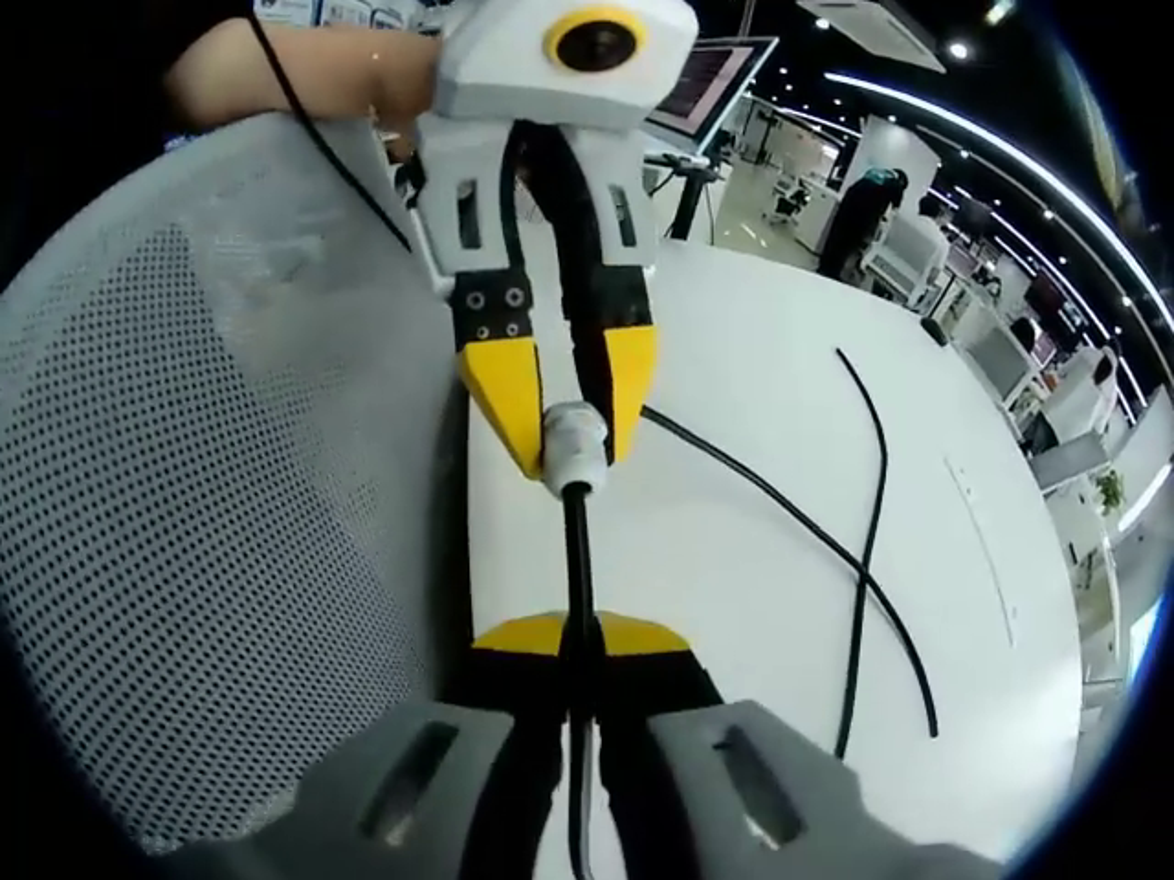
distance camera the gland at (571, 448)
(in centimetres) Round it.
Approximately 12 cm
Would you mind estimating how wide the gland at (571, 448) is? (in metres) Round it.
Approximately 0.02 m
